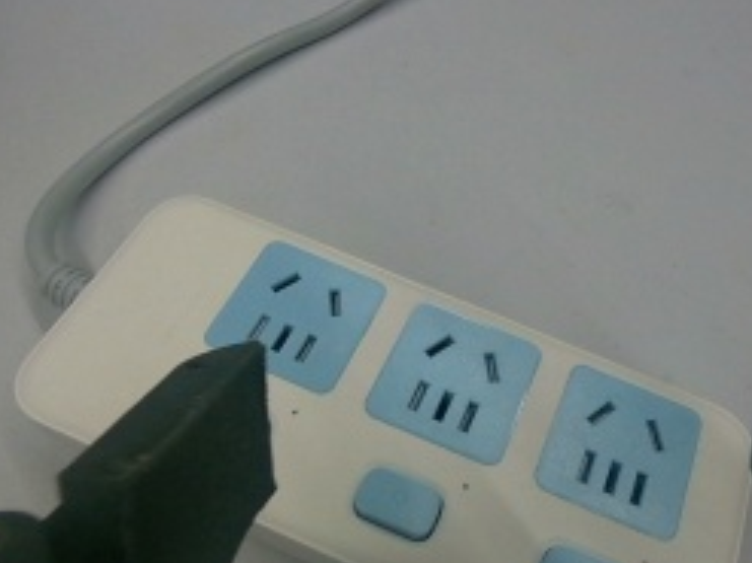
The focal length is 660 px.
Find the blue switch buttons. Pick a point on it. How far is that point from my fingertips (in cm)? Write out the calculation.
Where the fingertips would meet: pixel (507, 391), depth ≈ 11.2 cm
Blue switch buttons: pixel (400, 503), depth ≈ 14.1 cm
Forward = object depth - fingertip depth = 14.1 - 11.2 = 2.9 cm
Right of the fingertips ≈ -2.0 cm
Down from the fingertips ≈ 2.6 cm
Straight-line distance = √(forward² + right² + down²) = √(2.9² + (-2.0)² + 2.6²) = 4.4 cm
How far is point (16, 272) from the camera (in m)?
0.191
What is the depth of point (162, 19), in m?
0.248
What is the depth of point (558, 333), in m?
0.201
